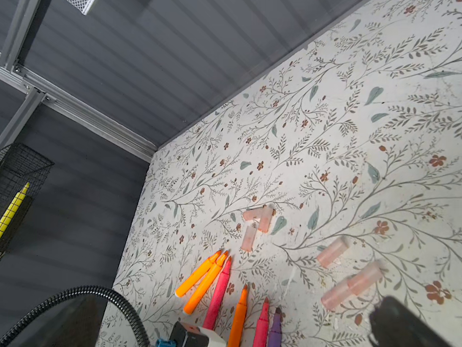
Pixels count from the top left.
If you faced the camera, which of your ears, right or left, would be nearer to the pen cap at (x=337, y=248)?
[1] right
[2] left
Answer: [2]
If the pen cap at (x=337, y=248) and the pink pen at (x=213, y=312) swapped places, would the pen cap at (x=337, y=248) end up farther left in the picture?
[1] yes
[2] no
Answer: [1]
